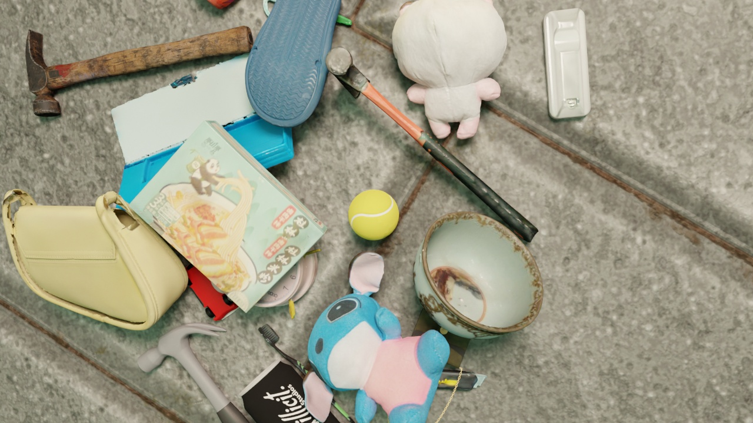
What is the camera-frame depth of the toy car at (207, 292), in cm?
75.2
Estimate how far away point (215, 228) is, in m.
0.64
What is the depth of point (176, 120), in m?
0.70
